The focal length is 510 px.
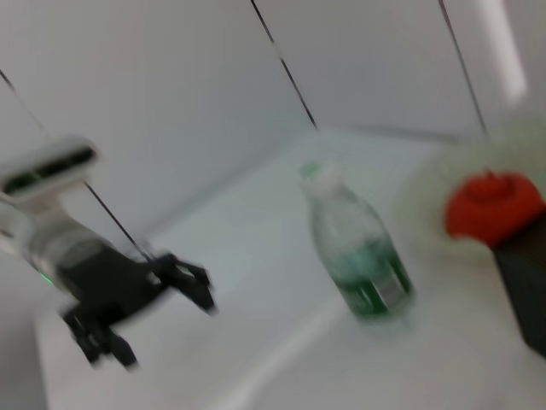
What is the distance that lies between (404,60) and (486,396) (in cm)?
45.2

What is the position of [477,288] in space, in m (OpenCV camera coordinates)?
(0.174, 0.072, 0.456)

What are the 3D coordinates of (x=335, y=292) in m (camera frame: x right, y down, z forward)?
(0.060, 0.090, 0.541)

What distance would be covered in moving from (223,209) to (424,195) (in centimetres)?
40.2

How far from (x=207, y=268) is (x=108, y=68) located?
0.366 m

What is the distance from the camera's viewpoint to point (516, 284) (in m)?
0.340

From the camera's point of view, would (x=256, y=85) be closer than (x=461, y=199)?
No

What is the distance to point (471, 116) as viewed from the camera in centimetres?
64.8

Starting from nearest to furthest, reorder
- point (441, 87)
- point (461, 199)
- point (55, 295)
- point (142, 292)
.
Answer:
point (142, 292) < point (461, 199) < point (441, 87) < point (55, 295)

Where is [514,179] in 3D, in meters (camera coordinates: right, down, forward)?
(0.214, -0.024, 0.474)

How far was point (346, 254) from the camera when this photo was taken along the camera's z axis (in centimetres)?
40.7

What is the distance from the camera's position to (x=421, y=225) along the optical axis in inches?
20.03

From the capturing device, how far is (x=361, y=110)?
84.3 centimetres

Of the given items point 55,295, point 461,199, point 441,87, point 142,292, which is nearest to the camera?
point 142,292

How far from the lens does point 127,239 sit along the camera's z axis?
907 mm

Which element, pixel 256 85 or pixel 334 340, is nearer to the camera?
pixel 334 340

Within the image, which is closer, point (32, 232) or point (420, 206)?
point (32, 232)

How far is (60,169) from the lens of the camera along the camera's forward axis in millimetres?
402

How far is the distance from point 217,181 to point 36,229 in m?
0.527

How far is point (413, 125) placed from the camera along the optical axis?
2.482ft

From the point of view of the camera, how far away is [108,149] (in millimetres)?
856

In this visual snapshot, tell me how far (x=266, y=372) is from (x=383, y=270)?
0.531 feet

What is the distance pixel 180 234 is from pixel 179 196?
4.11 inches
